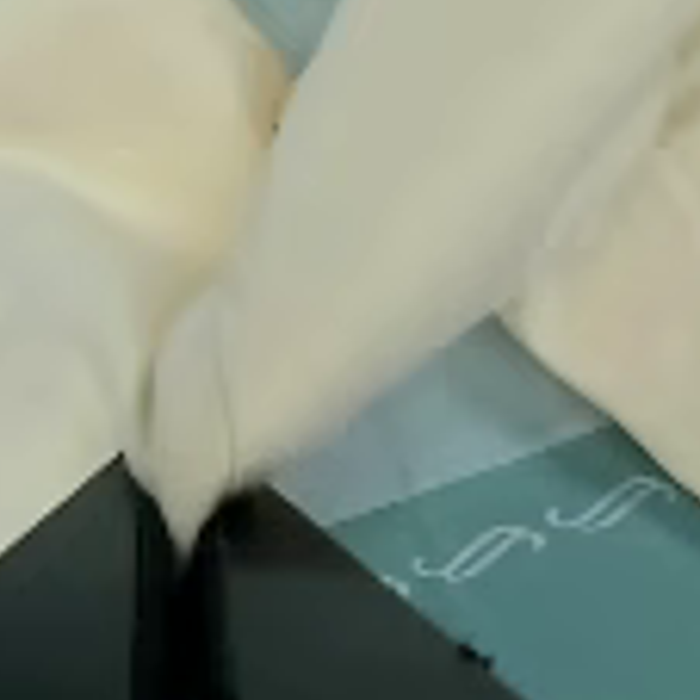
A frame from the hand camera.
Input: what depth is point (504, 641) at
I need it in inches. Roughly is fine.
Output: 14
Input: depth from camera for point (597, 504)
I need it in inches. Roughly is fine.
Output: 14
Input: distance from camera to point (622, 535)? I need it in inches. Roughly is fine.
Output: 15
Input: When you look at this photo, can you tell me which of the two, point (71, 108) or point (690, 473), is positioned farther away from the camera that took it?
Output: point (690, 473)
